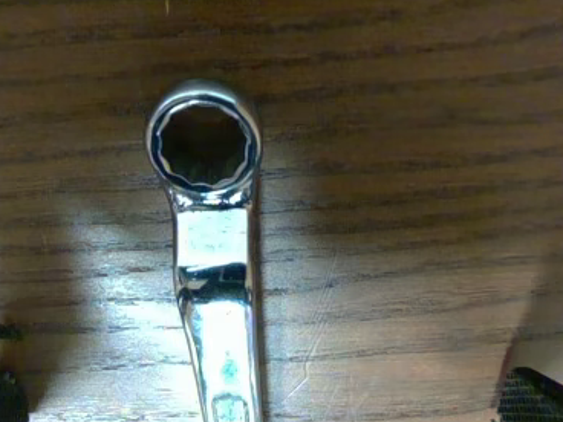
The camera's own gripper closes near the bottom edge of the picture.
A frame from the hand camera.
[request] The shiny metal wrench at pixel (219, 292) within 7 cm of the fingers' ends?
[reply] Yes.
